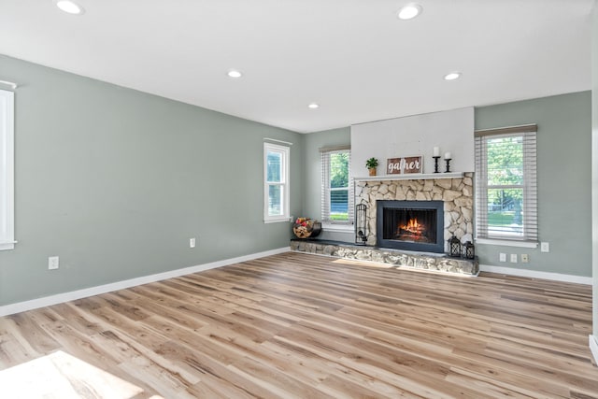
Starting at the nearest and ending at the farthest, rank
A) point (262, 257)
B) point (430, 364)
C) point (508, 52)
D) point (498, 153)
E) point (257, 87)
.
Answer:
1. point (430, 364)
2. point (508, 52)
3. point (257, 87)
4. point (498, 153)
5. point (262, 257)

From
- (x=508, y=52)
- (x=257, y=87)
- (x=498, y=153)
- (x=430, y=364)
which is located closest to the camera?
(x=430, y=364)

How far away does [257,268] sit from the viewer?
4797 millimetres

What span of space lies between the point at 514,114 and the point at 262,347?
4.39 m

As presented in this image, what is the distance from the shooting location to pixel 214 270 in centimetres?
470

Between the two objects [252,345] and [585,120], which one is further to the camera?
[585,120]

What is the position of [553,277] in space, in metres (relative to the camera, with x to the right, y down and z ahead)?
(3.27, 1.00, 4.17)

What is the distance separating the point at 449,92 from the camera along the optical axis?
4031mm

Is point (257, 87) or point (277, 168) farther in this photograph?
point (277, 168)

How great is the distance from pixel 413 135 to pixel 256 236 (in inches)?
121

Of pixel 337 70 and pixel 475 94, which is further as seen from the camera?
pixel 475 94

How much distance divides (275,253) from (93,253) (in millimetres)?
3022

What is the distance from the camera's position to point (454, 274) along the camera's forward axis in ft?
14.6

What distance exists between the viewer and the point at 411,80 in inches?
142

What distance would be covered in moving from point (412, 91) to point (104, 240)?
3.99 m

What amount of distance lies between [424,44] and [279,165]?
377cm

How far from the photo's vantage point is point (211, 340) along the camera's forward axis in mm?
2418

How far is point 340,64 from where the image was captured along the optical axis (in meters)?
3.15

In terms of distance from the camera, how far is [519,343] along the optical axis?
7.77ft

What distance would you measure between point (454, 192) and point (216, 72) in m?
3.70

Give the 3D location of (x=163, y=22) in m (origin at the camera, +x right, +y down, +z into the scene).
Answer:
(-1.01, -1.31, 2.41)

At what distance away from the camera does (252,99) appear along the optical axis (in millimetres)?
4281

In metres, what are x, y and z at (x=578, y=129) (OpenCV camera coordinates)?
(3.47, -0.87, 4.03)
